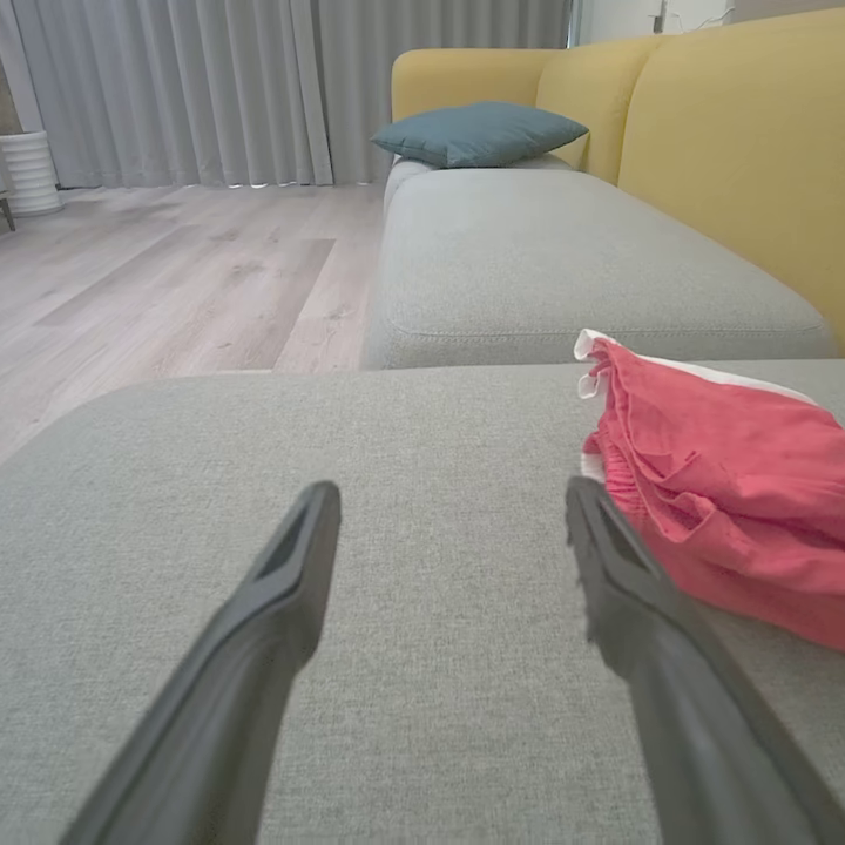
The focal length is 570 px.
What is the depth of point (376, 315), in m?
0.714
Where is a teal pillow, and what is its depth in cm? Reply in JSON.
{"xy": [488, 133], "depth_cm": 156.2}
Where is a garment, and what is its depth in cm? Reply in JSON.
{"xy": [749, 488], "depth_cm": 20.0}
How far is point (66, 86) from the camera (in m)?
3.150
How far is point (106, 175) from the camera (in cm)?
340.7
